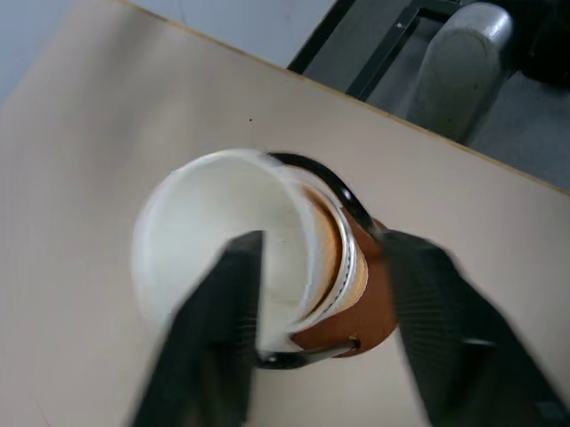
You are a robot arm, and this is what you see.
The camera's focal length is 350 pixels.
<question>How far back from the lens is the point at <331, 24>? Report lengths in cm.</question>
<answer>103.6 cm or so.</answer>
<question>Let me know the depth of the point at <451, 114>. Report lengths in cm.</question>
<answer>Depth: 43.3 cm.</answer>
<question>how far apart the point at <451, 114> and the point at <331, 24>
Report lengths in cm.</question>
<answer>Somewhere around 75.1 cm.</answer>
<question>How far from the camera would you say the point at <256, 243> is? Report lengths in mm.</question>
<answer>Depth: 93 mm.</answer>
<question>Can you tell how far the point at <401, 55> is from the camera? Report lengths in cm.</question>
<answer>About 97.1 cm.</answer>
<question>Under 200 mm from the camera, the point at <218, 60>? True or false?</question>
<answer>False</answer>
